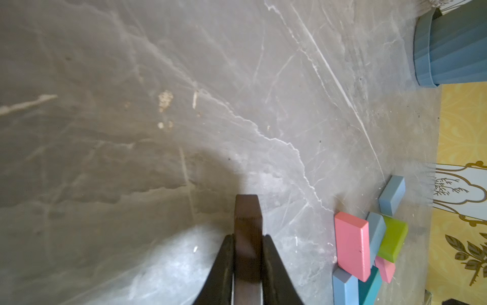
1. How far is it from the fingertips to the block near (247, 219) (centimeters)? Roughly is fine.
2
